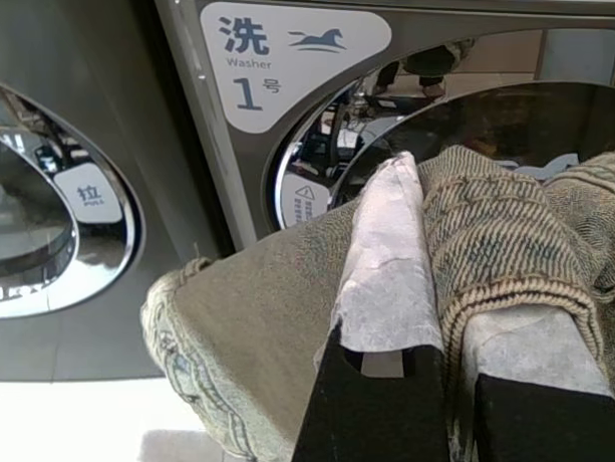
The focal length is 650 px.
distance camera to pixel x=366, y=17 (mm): 478
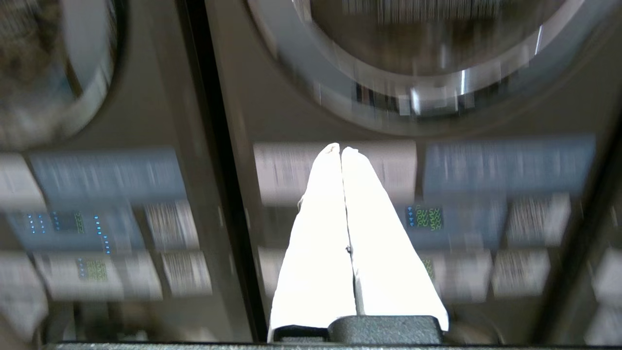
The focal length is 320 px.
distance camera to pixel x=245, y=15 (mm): 473
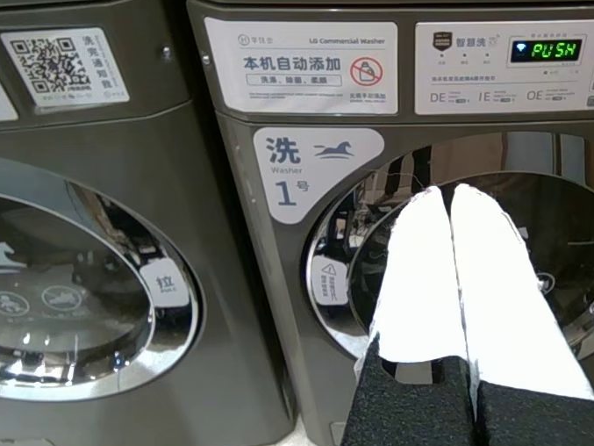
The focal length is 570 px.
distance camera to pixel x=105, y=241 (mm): 823
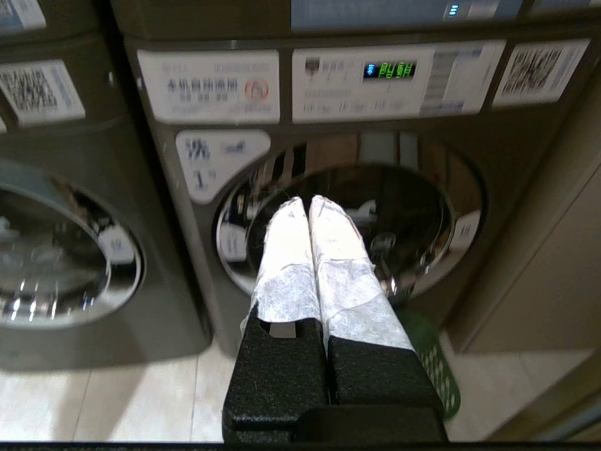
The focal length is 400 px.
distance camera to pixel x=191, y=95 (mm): 563
